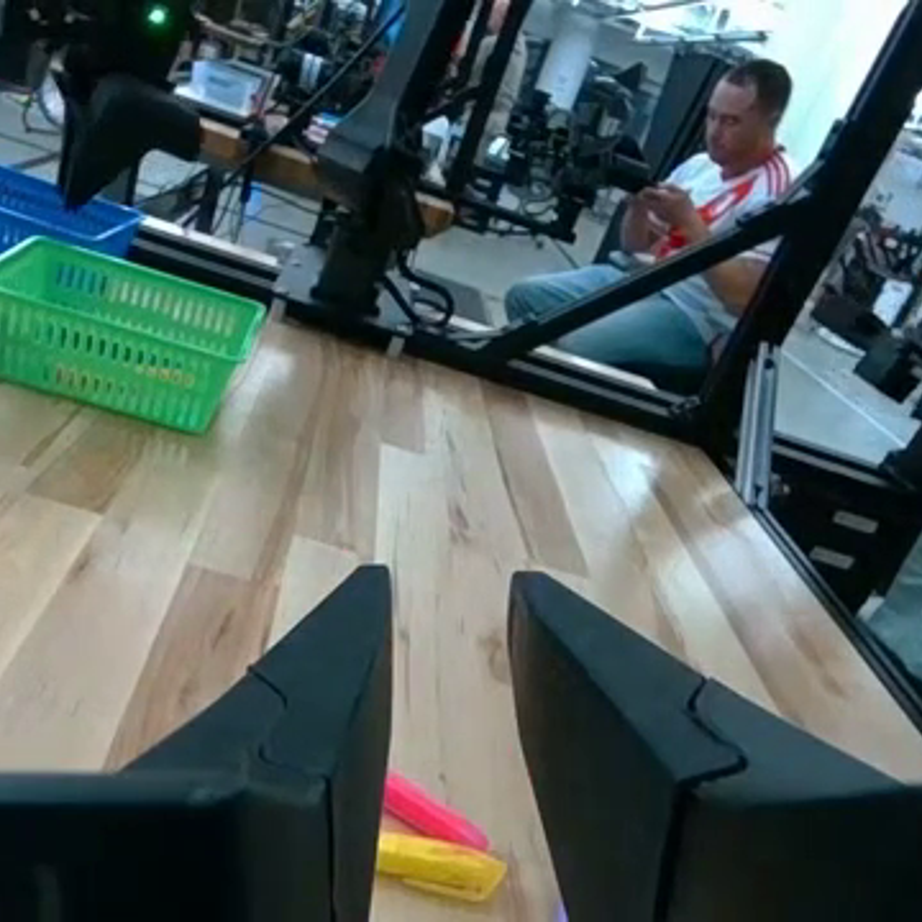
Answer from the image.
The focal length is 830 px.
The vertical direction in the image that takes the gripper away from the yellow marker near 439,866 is up.
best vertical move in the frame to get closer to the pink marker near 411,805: down
